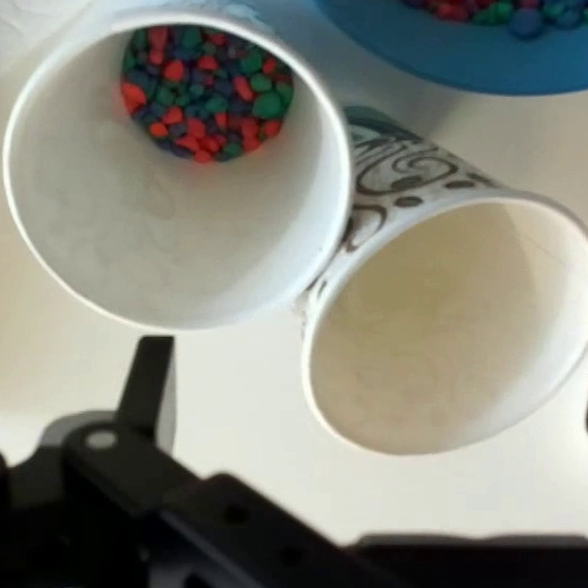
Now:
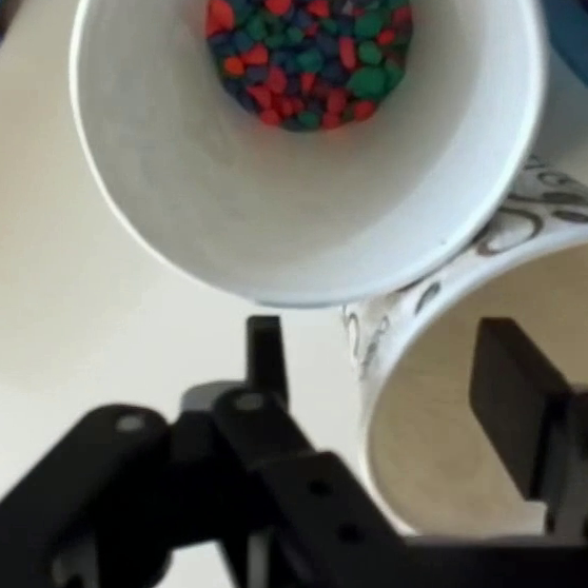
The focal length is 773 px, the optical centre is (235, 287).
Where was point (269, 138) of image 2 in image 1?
[205, 176]
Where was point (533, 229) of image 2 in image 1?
[380, 221]
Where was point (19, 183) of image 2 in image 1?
[33, 266]
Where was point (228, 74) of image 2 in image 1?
[157, 136]
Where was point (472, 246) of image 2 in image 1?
[342, 245]
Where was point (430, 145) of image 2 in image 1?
[311, 161]
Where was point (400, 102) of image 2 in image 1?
[295, 117]
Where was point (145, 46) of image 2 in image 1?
[73, 162]
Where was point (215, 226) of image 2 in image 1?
[166, 279]
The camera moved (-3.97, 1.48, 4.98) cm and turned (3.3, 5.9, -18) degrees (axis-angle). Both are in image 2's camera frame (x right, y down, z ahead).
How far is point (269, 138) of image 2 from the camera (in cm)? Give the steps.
Same point in image 1: (205, 176)
Lens distortion: small
With the camera's turn undone = (205, 176) rotated by (-3.3, -5.9, 18) degrees = (155, 204)
Disparity in x = 155 − 269 = -114 px
Pixels from centre = 155 − 235 = -80 px
Depth = (focal length × move right − pixels from centre × move ahead) ÷ disparity = (773 × (-3.97) − (-80) × 4.98) ÷ (-114) = (-3068.81 − (-398.4)) ÷ (-114) = -2670.41 ÷ (-114) = 23.4 cm
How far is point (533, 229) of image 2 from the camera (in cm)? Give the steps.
Same point in image 1: (380, 221)
Lens distortion: small
With the camera's turn undone = (380, 221) rotated by (-3.3, -5.9, 18) degrees = (306, 301)
Disparity in x = 306 − 533 = -227 px
Pixels from centre = 306 − 235 = 71 px
Depth = (focal length × move right − pixels from centre × move ahead) ÷ disparity = (773 × (-3.97) − 71 × 4.98) ÷ (-227) = (-3068.81 − 353.58) ÷ (-227) = -3422.39 ÷ (-227) = 15.1 cm
